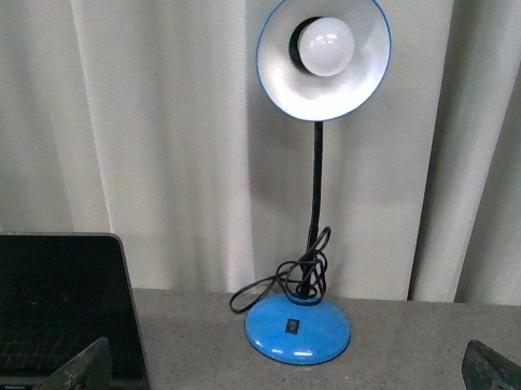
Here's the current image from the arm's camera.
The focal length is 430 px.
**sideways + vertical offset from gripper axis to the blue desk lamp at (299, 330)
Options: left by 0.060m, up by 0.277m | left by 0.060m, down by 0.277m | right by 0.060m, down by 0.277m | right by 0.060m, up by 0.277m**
right by 0.060m, down by 0.277m

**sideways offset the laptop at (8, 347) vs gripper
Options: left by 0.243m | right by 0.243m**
left by 0.243m

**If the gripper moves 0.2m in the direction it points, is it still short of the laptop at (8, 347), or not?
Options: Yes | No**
Yes

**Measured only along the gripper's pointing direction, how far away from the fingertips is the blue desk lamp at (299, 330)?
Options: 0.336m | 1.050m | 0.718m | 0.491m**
0.336m

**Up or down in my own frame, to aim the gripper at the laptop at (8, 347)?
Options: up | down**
down

